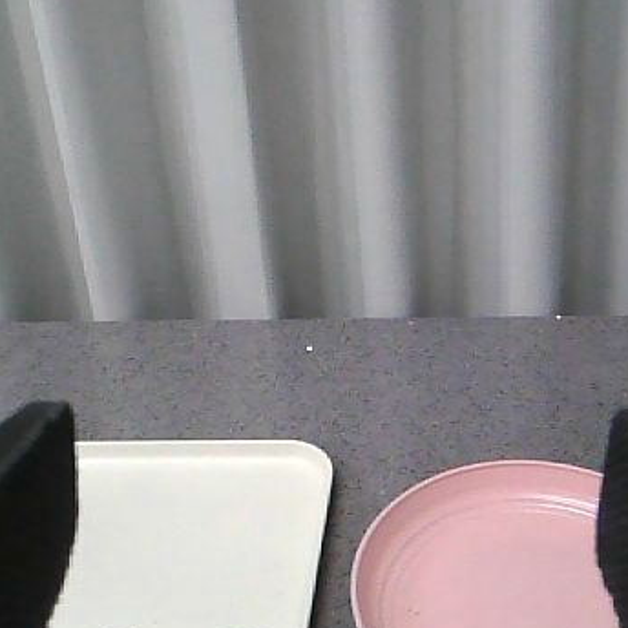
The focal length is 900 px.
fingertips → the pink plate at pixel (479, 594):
16.6 inches.
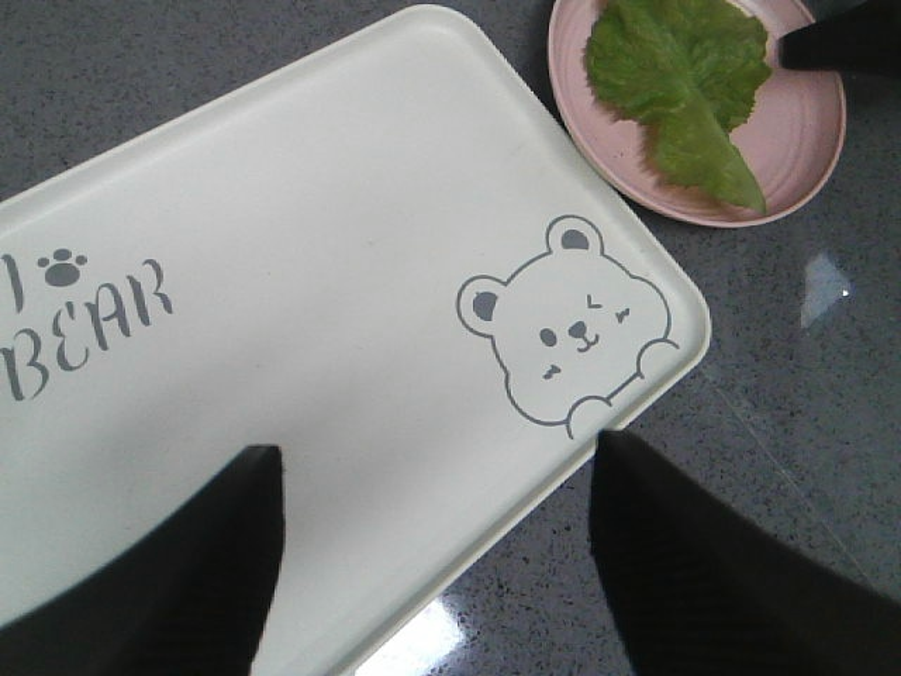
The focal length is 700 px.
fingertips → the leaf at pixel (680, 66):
15.6 inches.
